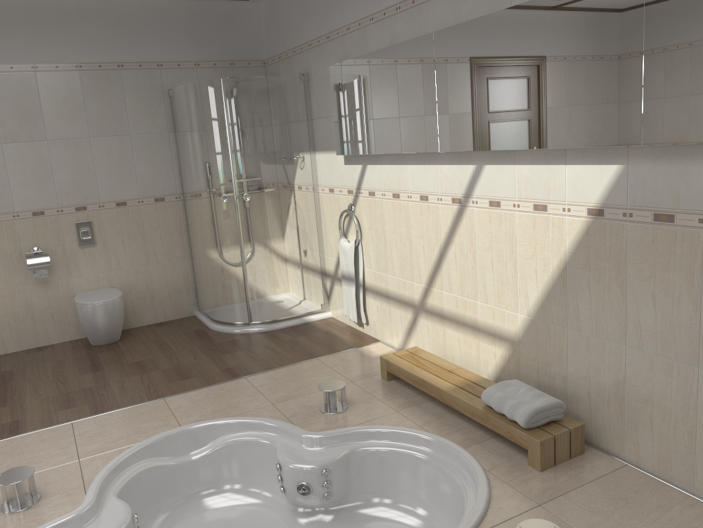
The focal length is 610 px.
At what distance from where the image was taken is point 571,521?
2192 mm

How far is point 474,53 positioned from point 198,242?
2.87m

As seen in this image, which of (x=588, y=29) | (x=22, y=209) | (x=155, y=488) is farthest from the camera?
(x=22, y=209)

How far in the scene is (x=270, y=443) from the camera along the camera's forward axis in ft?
10.1

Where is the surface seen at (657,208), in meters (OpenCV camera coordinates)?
(1.12, -0.20, 2.23)

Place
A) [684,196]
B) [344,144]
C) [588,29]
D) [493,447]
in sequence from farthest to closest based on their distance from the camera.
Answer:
[344,144]
[493,447]
[588,29]
[684,196]

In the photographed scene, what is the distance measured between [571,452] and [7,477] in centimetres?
238

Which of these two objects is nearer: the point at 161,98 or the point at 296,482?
the point at 296,482

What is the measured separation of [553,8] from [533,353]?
1.53 metres

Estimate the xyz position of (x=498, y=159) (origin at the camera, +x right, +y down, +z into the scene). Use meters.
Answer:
(0.71, -0.50, 2.93)

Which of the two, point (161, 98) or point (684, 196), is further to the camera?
point (161, 98)

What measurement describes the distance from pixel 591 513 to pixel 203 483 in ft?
6.25

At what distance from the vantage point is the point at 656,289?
90.0 inches

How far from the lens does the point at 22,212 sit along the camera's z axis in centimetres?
461

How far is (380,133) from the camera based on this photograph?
3.68 m

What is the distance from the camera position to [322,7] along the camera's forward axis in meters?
4.25

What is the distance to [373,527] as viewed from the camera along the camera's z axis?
2.88 metres

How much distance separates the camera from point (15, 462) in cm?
296

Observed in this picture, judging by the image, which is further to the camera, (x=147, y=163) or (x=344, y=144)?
(x=147, y=163)

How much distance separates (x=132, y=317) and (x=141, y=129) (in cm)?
155

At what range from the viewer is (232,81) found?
14.4 feet

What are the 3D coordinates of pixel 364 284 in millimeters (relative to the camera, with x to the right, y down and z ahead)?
(96, 145, 4360)

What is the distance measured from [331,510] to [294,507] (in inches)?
7.8
